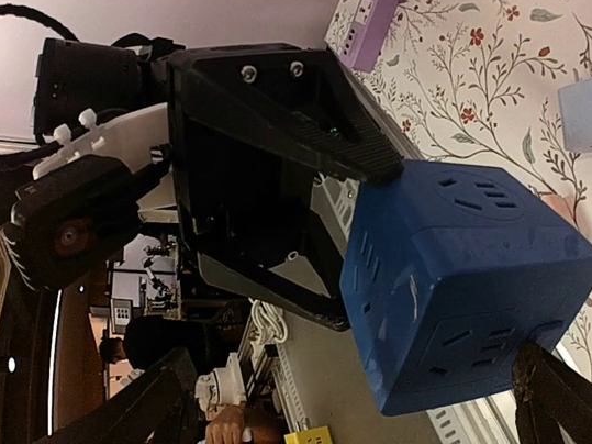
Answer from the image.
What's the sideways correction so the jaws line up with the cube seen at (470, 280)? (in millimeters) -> right: 25
